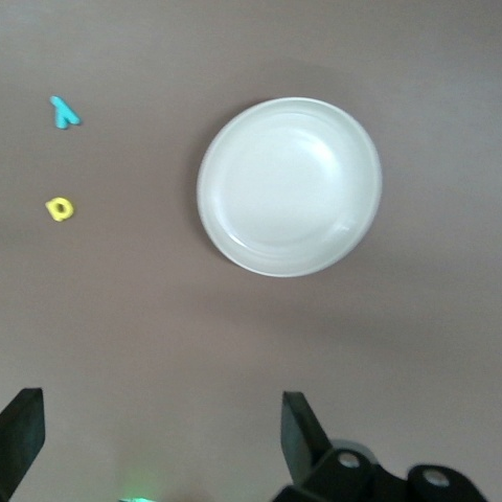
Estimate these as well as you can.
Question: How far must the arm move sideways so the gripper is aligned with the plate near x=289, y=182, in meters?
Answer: Right 0.123 meters.

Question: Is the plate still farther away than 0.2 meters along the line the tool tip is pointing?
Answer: Yep.

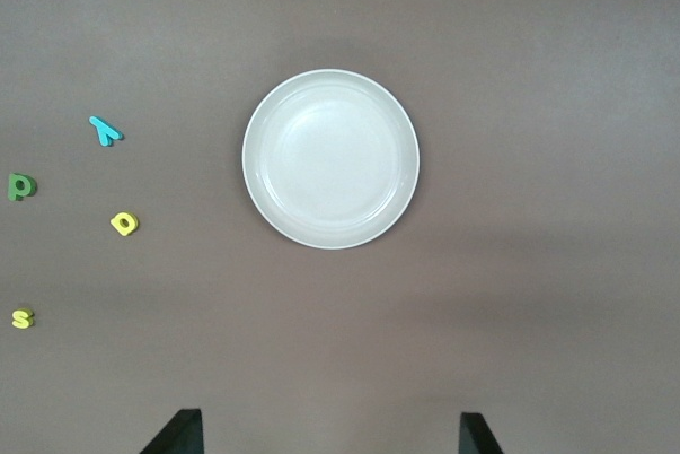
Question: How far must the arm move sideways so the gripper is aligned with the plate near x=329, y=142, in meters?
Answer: Left 0.025 meters.

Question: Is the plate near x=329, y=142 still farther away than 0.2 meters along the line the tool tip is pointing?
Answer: Yep.

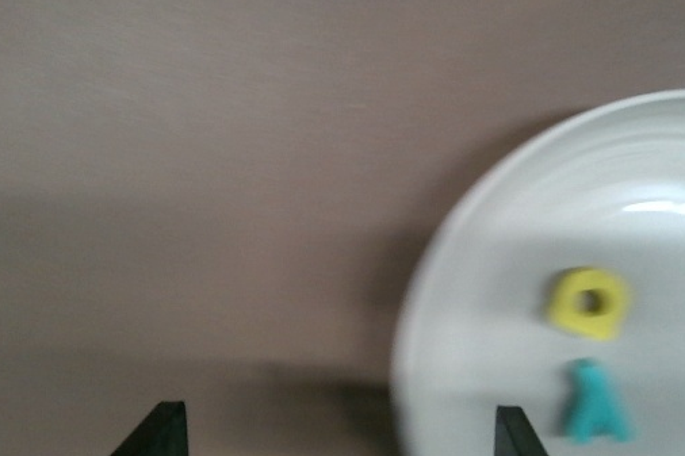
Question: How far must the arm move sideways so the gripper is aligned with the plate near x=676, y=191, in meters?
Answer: Right 0.122 meters.

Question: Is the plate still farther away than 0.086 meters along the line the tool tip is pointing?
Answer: Nope.

